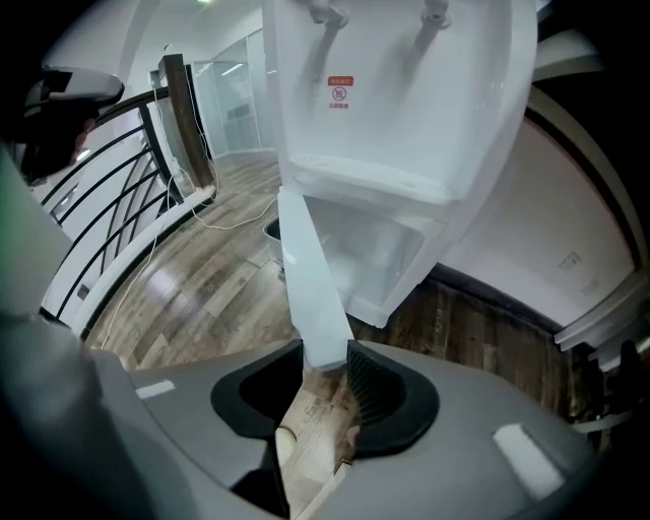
The picture puts point <204, 178> at a depth of 1.01 metres.
The distance between the lens and point <308, 397> is 0.36 metres.
Point <232, 238> sits 0.78 metres from the camera.
Measured point to point, point <456, 307> and point <365, 287> are 0.43 metres apart.
The picture puts point <261, 154> at a depth of 2.25 metres.
The range from the camera to point <294, 129> is 0.18 metres.
Seen from the camera, point <456, 307> lies at a depth of 0.51 metres.
